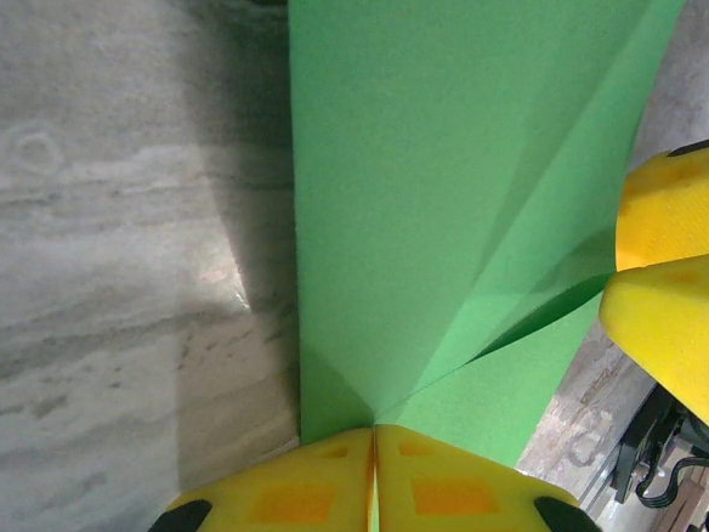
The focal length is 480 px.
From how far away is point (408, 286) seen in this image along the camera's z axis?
0.081 metres

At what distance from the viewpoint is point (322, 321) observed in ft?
0.234

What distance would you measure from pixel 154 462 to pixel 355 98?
5.3 centimetres

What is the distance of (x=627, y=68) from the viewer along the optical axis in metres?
0.106

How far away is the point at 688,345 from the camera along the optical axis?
92mm

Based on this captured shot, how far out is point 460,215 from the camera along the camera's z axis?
0.084m

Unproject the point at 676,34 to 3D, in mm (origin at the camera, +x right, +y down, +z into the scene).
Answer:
(99, -71, 143)

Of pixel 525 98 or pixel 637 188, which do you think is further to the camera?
pixel 637 188

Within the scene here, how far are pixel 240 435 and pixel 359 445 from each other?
2.1 cm

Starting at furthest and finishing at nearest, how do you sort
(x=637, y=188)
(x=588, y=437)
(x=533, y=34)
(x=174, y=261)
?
(x=588, y=437), (x=637, y=188), (x=533, y=34), (x=174, y=261)

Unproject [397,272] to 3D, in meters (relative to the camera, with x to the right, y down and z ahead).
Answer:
(0.007, 0.001, 0.078)

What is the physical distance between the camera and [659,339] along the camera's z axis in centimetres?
9.8

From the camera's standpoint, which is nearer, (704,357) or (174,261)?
(174,261)

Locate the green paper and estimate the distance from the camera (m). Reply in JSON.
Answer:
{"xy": [454, 199], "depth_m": 0.081}

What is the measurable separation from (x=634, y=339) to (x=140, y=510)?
0.328 feet

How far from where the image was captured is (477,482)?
6.8cm

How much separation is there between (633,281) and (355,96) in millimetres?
76

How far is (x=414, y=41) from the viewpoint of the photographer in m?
0.064
